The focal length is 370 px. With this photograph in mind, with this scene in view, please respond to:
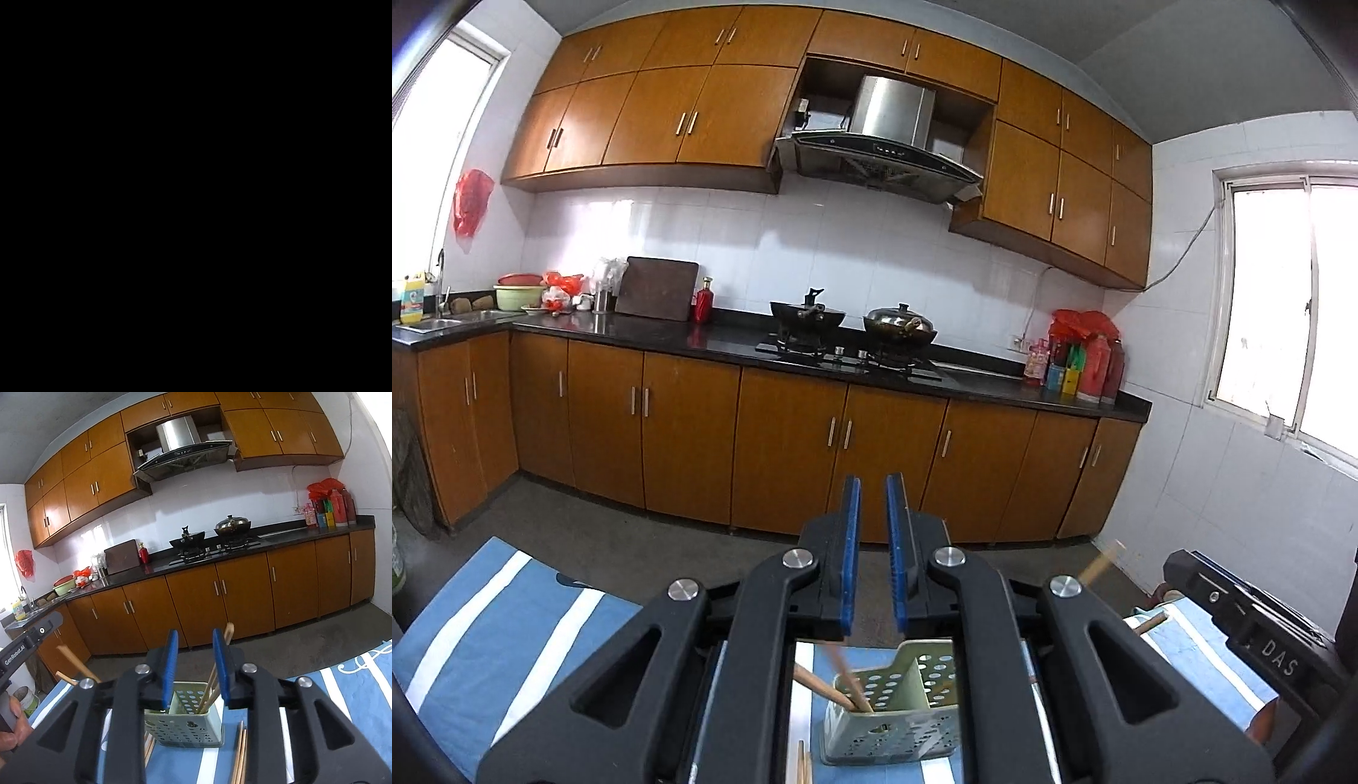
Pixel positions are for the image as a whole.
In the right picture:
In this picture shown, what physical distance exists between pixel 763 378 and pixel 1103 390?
1.668 m

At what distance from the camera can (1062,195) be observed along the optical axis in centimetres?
142.6

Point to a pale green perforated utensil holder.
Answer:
(897, 719)

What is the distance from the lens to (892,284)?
1771 mm

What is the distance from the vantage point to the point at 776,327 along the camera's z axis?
1.697 metres

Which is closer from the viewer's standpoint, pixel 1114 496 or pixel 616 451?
pixel 616 451

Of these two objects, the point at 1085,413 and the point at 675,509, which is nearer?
the point at 675,509

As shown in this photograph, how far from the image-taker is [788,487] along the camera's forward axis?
4.403ft

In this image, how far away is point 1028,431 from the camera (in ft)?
4.758

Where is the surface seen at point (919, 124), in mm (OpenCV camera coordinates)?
(199, -1164, 1316)

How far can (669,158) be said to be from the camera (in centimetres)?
113.3

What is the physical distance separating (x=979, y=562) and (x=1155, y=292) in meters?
2.192

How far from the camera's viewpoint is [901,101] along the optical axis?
126.6 centimetres

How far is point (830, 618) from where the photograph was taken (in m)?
0.063

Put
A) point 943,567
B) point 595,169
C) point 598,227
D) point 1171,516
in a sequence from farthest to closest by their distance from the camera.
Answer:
point 598,227, point 1171,516, point 595,169, point 943,567

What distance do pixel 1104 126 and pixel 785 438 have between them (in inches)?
89.05

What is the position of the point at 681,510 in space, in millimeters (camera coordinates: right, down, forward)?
(-772, 480, 1300)

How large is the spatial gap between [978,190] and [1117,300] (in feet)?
3.856
